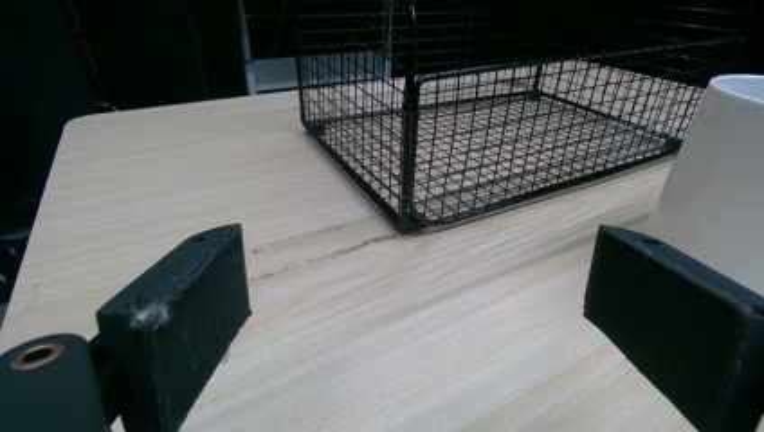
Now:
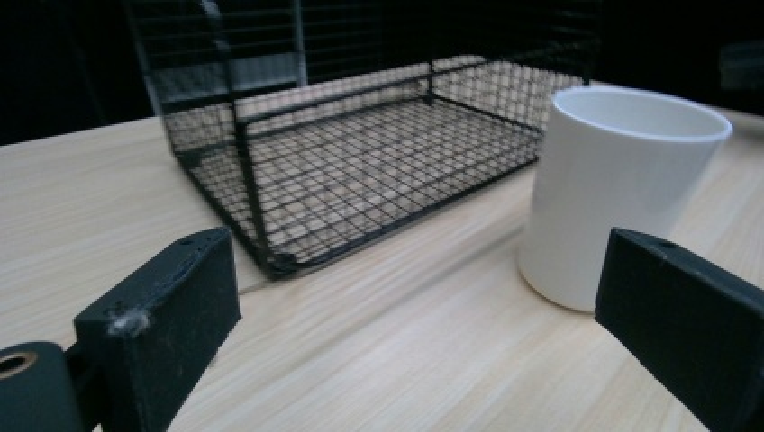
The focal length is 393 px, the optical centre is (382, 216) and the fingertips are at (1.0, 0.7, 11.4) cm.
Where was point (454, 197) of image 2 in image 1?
[570, 182]
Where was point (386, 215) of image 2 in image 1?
[507, 190]
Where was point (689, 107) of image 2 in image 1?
out of view
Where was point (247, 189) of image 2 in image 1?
[407, 143]
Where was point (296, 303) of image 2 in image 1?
[426, 254]
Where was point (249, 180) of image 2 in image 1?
[412, 132]
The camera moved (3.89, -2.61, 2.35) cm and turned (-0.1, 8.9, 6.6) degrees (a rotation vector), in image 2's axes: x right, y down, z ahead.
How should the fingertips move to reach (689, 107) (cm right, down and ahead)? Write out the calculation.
Same point in image 1: out of view, so can't triangulate
Depth by eye ~ 18.7 cm
Right of the camera ~ 14.8 cm
Down from the camera ~ -5.3 cm
From the fingertips = (right, down, depth) - fingertips = (14.8, -5.3, 18.7) - (1.0, 0.7, 11.4) = (13.8, -6.0, 7.3) cm
Between the fingers? no
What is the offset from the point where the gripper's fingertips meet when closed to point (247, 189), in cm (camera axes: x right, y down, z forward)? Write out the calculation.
Same point in image 1: (407, 143)
Lens distortion: small
Corrected for the turn = (407, 143) rotated by (0.1, -8.9, -6.6) degrees = (337, 143)
Shift in x = 337 - 247 = 90 px
Pixels from centre = 337 - 382 = -45 px
Depth = (focal length * move right - pixels from centre * move ahead) / shift = (393 * 3.89 - (-45) * 2.35) / 90 = (1528.77 - (-105.75)) / 90 = 1634.52 / 90 = 18.2 cm
Right of the camera = (x - centre x) * depth / focal length = (247 - 382) * 18.2 / 393 = -6.3 cm
Down from the camera = (y - centre y) * depth / focal length = (189 - 216) * 18.2 / 393 = -1.3 cm
From the fingertips = (right, down, depth) - fingertips = (-6.3, -1.3, 18.2) - (1.0, 0.7, 11.4) = (-7.3, -2.0, 6.8) cm
Between the fingers? no
